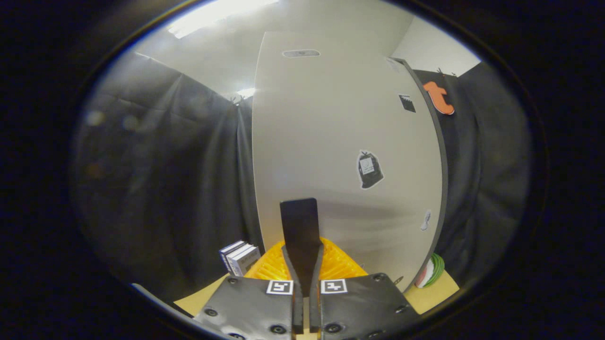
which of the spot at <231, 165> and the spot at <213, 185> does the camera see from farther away The spot at <231, 165>.
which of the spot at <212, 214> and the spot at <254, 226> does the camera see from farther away The spot at <254, 226>.
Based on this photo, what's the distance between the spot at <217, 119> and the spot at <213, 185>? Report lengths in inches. Approximately 19.8 inches.
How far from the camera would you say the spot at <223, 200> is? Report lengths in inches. Approximately 33.2 inches.
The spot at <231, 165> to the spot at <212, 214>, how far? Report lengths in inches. Approximately 15.2 inches.
